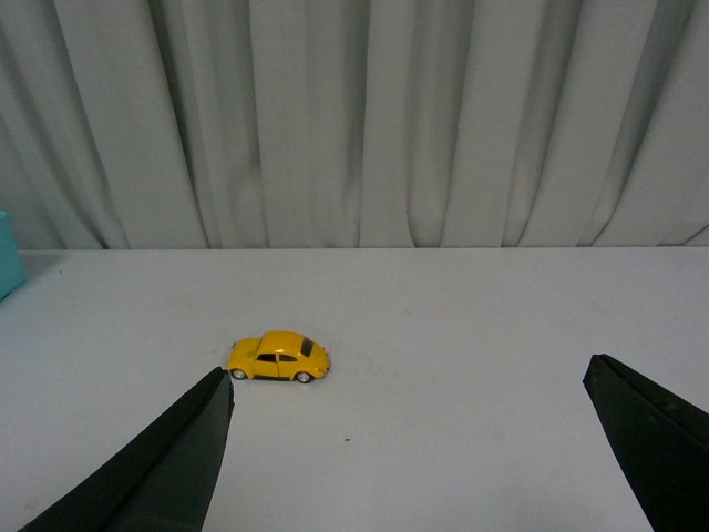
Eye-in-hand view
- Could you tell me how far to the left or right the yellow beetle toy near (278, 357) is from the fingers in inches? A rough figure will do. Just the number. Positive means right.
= -3
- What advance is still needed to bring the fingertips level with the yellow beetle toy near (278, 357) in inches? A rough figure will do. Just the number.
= 10
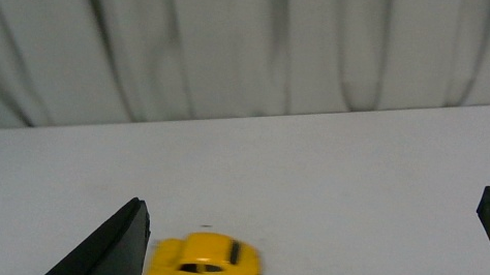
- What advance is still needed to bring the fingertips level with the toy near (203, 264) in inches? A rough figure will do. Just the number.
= 6
